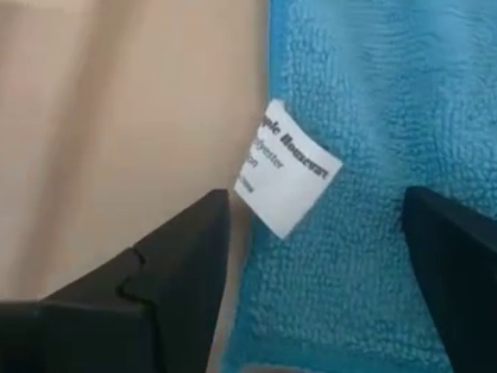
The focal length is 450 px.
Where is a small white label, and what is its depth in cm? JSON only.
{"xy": [289, 171], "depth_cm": 11.2}
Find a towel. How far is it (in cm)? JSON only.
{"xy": [493, 6], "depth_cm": 12.6}
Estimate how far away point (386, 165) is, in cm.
11.4
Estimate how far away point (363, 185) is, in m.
0.113
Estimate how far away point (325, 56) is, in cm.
12.1
